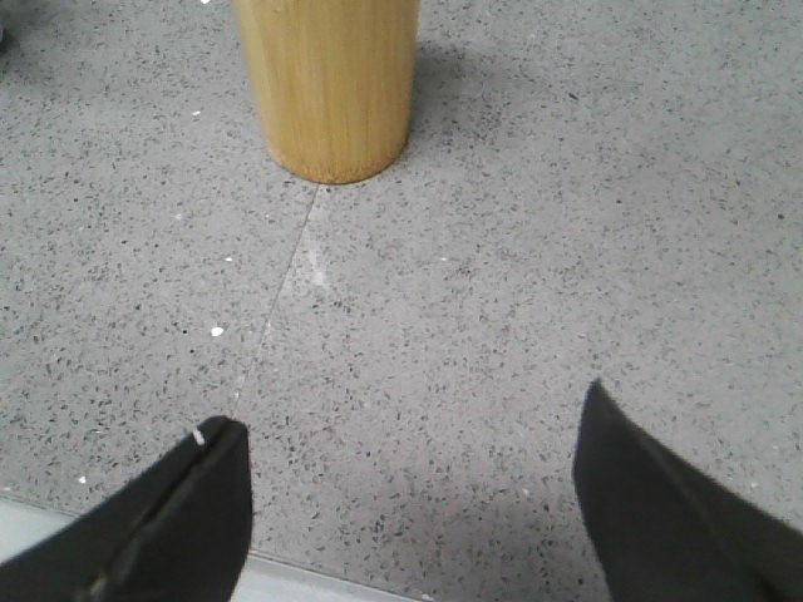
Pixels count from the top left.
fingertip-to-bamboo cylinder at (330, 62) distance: 187 millimeters
